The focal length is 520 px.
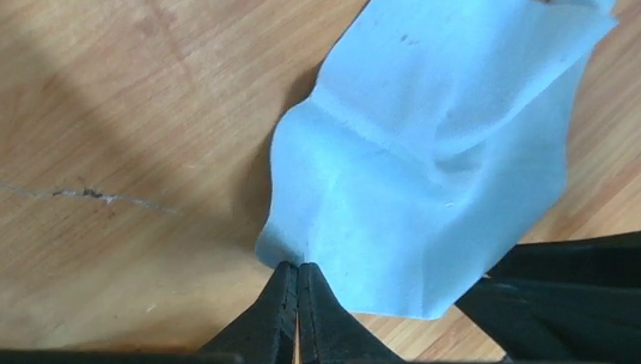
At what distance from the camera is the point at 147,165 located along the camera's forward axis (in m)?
0.124

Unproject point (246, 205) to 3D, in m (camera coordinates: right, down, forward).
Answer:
(-0.021, 0.007, 0.147)

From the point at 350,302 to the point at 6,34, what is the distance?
0.128m

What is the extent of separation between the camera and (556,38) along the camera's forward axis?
164 mm

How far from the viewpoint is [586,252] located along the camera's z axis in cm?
19.1

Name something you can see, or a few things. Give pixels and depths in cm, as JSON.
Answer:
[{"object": "cloth", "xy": [441, 141], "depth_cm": 16.5}]

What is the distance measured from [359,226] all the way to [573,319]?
0.261 ft

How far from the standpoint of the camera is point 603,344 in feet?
0.553

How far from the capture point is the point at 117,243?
0.424ft

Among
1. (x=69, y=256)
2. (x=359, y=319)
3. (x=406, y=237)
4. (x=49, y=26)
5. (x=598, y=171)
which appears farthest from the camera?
(x=598, y=171)

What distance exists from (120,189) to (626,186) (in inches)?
10.26

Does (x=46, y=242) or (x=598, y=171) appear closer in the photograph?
(x=46, y=242)

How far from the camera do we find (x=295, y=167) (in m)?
0.143

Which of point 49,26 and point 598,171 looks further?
point 598,171

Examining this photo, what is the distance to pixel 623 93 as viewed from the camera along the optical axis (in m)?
0.232

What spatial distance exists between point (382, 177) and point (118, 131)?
7.9cm

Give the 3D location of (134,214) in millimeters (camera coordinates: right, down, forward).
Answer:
(-47, 8, 128)

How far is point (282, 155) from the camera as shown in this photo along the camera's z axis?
14.1cm
